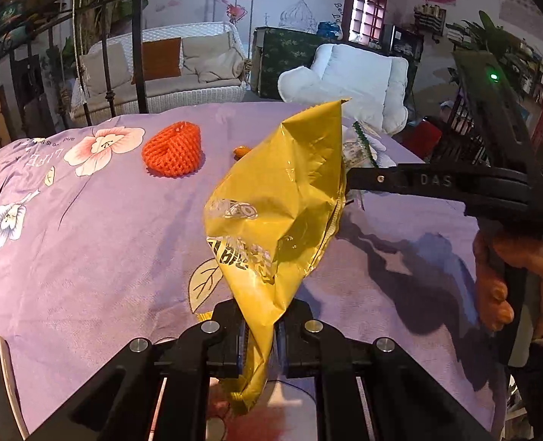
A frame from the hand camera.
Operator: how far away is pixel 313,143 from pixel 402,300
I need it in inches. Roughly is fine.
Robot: 7 in
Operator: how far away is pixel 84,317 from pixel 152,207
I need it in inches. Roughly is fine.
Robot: 6 in
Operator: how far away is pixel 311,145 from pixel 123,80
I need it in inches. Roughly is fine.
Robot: 72 in
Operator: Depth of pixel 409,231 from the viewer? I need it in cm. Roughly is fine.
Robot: 26 cm
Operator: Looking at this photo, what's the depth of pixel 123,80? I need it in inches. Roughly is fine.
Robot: 47 in
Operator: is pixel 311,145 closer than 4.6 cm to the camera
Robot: No
